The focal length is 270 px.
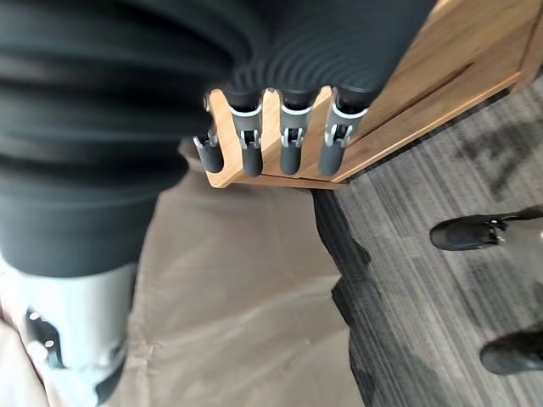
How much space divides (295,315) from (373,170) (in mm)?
434

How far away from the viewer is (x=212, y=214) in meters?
0.437

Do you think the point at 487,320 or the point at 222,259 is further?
the point at 487,320

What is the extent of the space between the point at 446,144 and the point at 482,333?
407 mm

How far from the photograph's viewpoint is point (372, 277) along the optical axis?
69.0cm

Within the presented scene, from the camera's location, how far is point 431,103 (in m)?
0.399

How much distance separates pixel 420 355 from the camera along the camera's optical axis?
62.0 cm

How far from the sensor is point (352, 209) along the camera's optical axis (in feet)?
2.380

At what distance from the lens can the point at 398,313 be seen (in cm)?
65.3

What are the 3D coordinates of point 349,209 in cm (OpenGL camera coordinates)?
(24.9, 2.0, -73.1)

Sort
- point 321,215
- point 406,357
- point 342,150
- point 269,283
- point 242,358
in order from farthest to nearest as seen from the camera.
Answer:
point 321,215, point 406,357, point 269,283, point 242,358, point 342,150

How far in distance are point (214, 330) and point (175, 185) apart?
33.8 centimetres

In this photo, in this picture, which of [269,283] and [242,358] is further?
[269,283]

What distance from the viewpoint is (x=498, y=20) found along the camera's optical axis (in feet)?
0.785

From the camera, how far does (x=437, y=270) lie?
60.3cm

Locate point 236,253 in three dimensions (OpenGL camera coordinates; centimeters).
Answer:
(-3.7, -6.0, -43.5)

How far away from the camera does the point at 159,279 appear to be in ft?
1.121

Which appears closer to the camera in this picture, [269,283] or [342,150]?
[342,150]

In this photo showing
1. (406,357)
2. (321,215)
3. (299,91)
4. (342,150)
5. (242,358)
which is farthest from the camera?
(321,215)

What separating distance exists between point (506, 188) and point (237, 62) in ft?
2.242

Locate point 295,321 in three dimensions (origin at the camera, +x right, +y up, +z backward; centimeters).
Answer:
(6.4, -18.1, -46.1)

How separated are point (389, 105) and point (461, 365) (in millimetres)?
578

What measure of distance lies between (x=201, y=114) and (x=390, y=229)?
0.695m
